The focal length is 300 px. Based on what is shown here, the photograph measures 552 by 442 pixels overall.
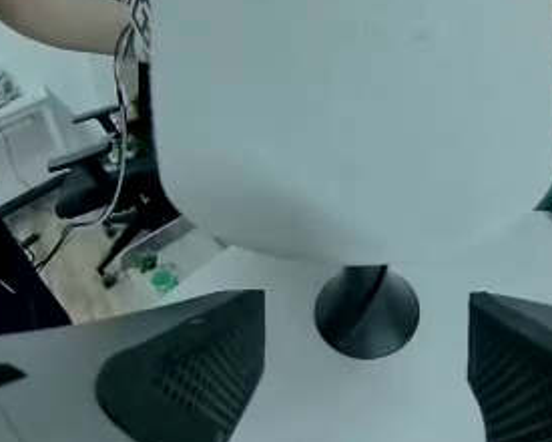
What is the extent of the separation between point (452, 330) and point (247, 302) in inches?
9.28

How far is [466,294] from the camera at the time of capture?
0.27 meters

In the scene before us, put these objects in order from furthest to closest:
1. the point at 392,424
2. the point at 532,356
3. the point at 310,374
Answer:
the point at 310,374 > the point at 392,424 > the point at 532,356

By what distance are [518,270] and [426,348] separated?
0.14 metres

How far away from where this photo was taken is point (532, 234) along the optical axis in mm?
288

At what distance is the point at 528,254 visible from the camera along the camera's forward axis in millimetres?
273

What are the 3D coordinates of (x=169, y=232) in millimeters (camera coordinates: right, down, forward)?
(-355, 43, 1063)

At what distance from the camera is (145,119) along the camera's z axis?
1147mm

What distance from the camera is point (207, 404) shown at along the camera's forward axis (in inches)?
3.14

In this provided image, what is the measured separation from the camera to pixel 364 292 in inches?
9.58

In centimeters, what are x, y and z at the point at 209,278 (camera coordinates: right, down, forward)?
(-7.6, 6.6, 37.0)

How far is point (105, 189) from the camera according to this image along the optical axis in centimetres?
117.9

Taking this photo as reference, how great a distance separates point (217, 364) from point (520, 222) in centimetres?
39.1

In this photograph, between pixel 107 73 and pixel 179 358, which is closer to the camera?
pixel 179 358

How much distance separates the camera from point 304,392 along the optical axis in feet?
0.82

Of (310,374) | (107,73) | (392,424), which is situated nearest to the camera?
(392,424)

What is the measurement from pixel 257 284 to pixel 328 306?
0.301 feet

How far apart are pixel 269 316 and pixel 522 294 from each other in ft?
0.83

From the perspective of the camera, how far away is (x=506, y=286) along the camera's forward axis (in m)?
0.26

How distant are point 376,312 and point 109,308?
1.45m

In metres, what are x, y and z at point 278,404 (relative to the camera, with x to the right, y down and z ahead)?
(-0.005, 0.151, 0.249)

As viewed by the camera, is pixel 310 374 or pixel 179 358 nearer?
pixel 179 358

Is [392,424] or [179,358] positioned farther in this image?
[392,424]
